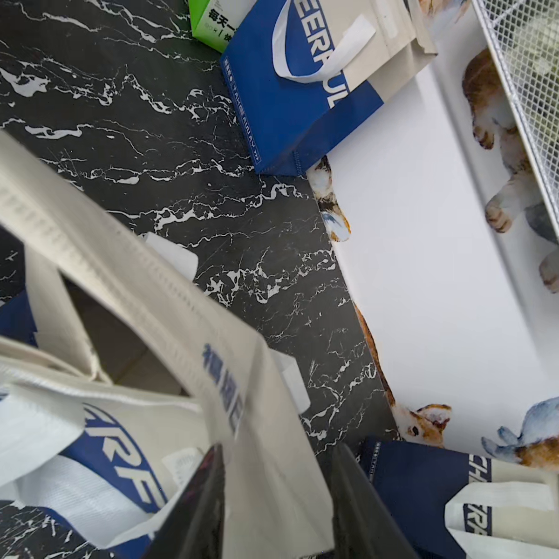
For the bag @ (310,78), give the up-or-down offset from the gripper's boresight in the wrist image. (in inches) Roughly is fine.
5 in up

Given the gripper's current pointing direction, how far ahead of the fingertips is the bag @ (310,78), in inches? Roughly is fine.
16 in

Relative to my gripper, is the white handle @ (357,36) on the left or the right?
right

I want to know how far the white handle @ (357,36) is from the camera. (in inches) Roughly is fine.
14 in

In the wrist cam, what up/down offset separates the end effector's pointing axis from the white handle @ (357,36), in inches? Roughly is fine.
7 in up

